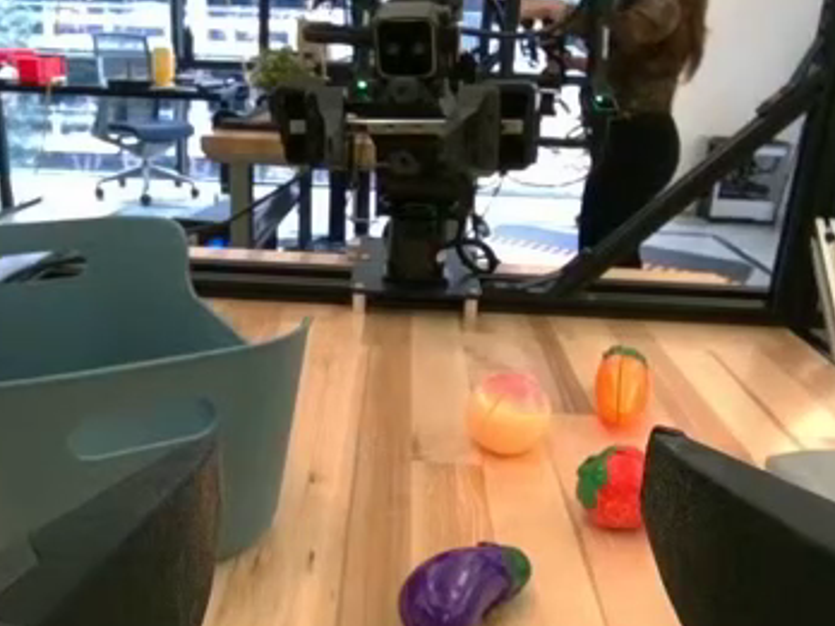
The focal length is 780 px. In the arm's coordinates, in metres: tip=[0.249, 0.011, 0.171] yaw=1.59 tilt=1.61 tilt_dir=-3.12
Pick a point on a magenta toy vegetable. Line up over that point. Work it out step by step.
Magenta toy vegetable: pixel (469, 579)
Spot straight below the gripper: below the picture
Gap right in the picture ~ 0.045 m
Gap up in the picture ~ 0.189 m
Picture right, in the arm's axes = (cos(yaw), sin(yaw)) = (cos(1.59), sin(1.59)) = (-0.019, 1.000)
Picture up, in the arm's axes = (-sin(yaw), cos(yaw)) = (-1.000, -0.019)
Move = gap right * picture right + gap up * picture up = 0.045 * (-0.019, 1.000) + 0.189 * (-1.000, -0.019) = (-0.190, 0.041) m
Target = tip + move = (0.249, 0.011) + (-0.190, 0.041) = (0.059, 0.052) m
Length of the move = sqrt((-0.190)**2 + 0.041**2) = 0.194 m
Lined up before moving (within 0.02 m)? 0.194 >= 0.02, so no
